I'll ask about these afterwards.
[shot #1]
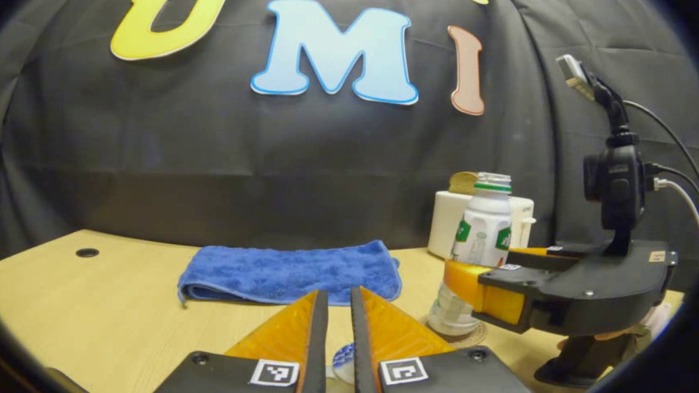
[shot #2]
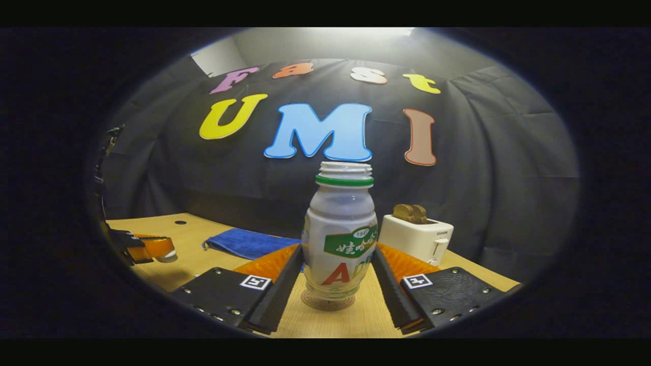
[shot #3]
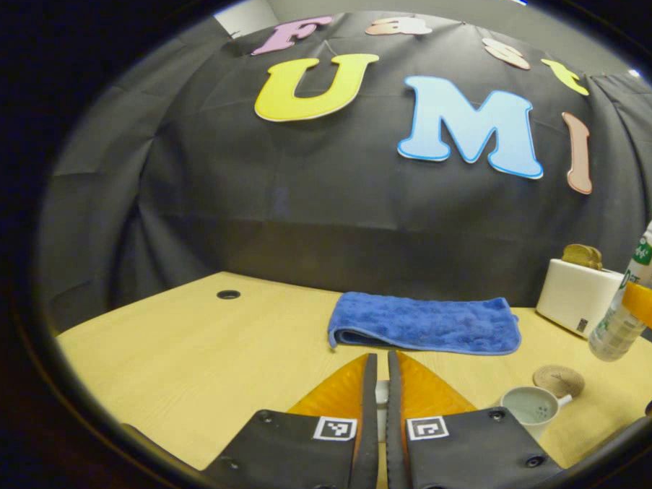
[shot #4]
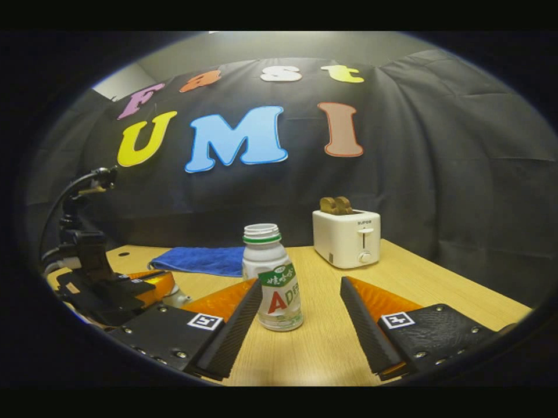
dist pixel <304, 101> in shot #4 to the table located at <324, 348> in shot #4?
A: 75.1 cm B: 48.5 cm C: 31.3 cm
A
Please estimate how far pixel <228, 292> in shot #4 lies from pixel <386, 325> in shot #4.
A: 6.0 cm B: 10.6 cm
B
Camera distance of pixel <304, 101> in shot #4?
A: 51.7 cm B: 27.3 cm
A
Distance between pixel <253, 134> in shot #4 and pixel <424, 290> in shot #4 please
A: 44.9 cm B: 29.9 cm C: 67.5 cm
C
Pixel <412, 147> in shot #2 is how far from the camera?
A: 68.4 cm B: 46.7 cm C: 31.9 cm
B
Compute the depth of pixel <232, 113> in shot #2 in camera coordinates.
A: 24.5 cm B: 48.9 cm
B
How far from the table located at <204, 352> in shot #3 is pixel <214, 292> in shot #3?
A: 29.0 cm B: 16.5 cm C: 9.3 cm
A
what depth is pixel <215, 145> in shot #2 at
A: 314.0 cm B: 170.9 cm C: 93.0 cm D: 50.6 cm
D
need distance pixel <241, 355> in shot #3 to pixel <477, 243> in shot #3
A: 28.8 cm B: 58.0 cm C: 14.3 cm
B
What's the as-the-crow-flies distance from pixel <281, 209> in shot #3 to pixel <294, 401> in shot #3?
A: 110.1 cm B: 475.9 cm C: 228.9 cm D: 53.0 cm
D
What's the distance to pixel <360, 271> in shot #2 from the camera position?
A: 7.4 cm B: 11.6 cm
B
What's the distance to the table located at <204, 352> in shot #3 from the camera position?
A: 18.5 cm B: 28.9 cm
B
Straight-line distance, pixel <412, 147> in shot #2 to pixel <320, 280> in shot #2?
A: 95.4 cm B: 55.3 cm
B
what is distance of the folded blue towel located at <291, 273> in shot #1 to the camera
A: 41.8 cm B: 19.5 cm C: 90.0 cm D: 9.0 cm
A
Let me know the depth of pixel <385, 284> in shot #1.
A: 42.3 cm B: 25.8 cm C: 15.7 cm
A
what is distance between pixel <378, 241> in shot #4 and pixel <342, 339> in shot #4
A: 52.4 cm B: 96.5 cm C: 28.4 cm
C
